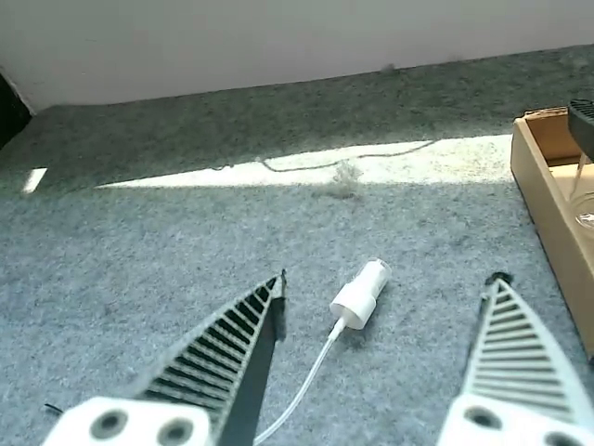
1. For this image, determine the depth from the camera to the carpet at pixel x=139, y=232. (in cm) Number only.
34.9
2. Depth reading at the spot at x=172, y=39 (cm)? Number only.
44.4
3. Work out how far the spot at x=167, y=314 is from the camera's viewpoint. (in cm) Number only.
28.7
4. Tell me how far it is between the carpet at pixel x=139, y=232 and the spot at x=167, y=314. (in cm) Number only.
9.3
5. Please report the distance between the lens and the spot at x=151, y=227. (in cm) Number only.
35.0
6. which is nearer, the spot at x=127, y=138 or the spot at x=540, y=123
spot at x=540, y=123
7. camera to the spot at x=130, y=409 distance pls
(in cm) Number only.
7.7
